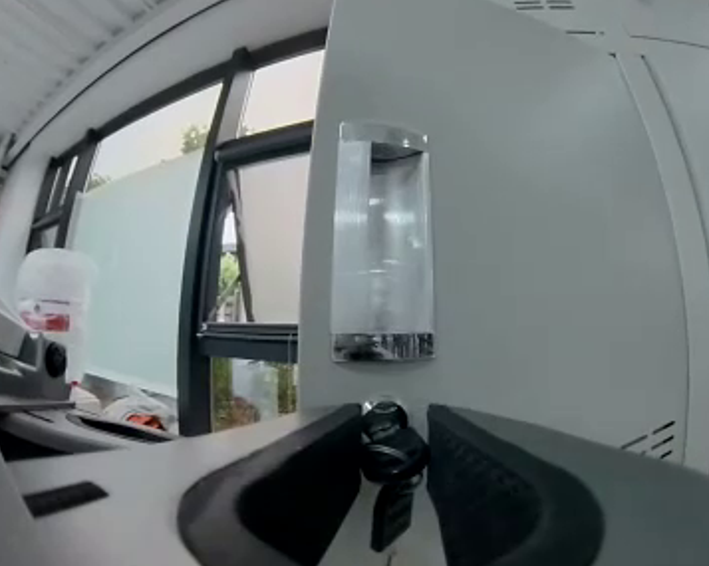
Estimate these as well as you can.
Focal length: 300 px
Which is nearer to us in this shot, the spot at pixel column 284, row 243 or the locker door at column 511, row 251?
the locker door at column 511, row 251
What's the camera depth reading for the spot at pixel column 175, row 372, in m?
approx. 1.287 m
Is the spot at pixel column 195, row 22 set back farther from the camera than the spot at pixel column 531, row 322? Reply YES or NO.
YES
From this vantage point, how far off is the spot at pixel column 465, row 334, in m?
approx. 0.194 m
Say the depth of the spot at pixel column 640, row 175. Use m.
approx. 0.159 m
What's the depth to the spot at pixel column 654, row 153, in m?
approx. 0.155 m
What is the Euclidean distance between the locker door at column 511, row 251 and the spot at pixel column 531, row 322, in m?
approx. 0.051 m
